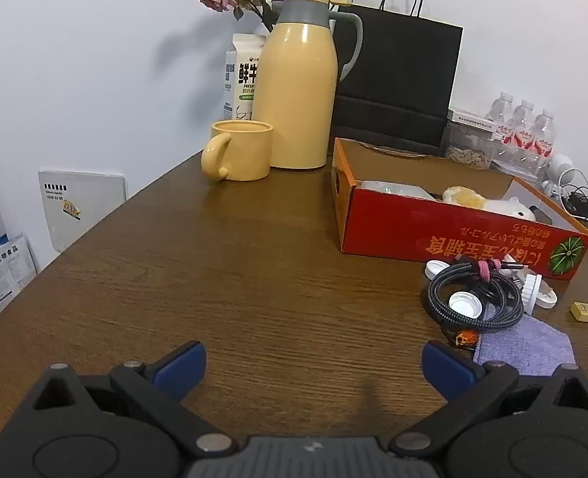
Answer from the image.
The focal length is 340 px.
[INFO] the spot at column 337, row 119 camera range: 65.6cm
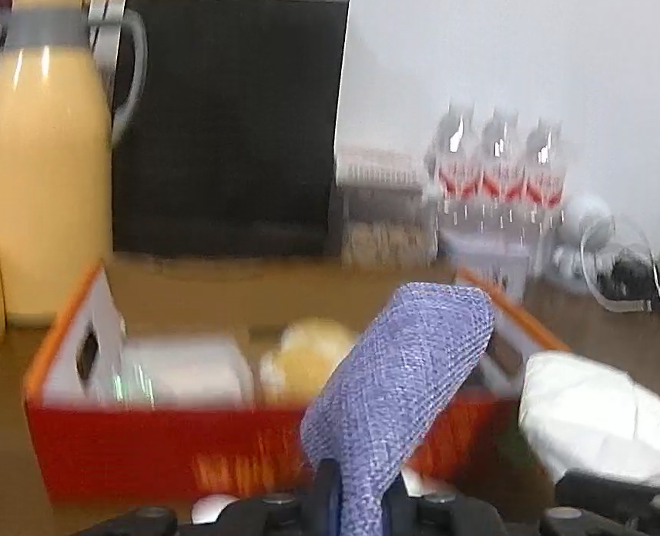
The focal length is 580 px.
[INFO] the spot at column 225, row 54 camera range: 59.4cm
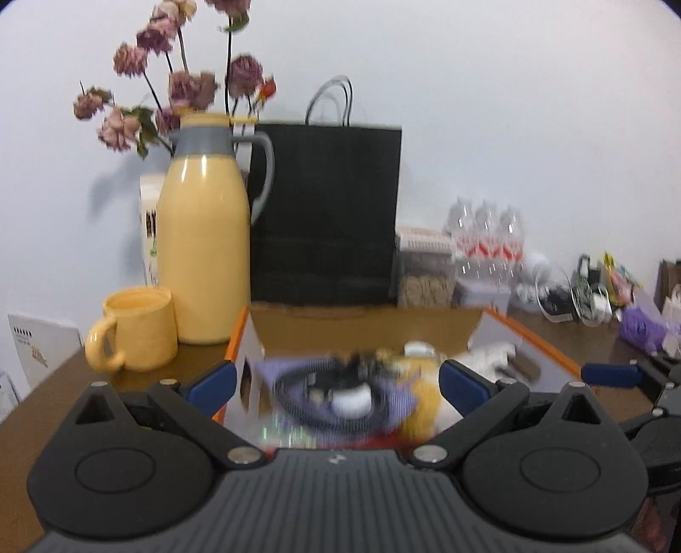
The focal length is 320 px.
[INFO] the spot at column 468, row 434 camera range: 6.6cm
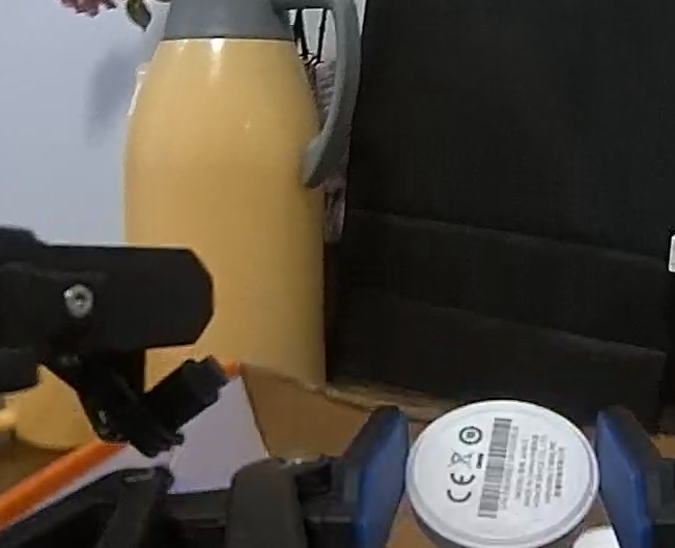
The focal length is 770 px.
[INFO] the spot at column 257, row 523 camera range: 8.3cm
